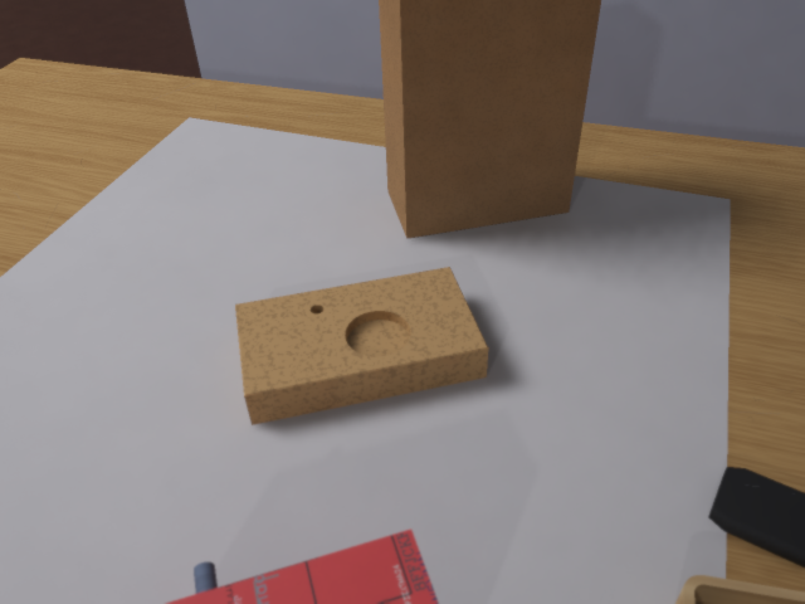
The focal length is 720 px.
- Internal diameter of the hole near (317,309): 0.6 cm
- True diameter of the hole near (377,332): 2.8 cm
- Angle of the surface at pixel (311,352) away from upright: 90 degrees
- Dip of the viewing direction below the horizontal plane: 42 degrees
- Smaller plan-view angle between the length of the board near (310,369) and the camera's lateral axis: 14 degrees
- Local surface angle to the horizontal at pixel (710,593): 90 degrees
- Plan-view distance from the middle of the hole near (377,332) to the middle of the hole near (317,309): 3.2 cm
